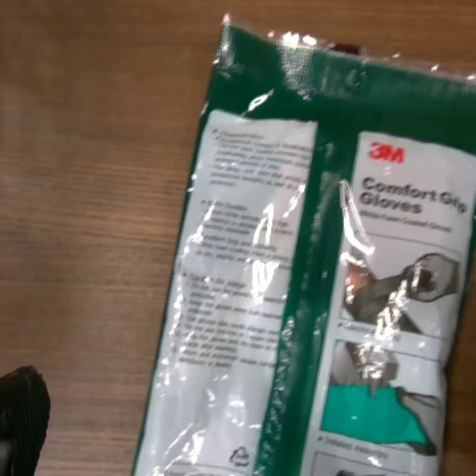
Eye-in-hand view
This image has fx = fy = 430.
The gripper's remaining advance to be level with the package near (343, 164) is 4.6 in.
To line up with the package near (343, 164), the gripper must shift right.
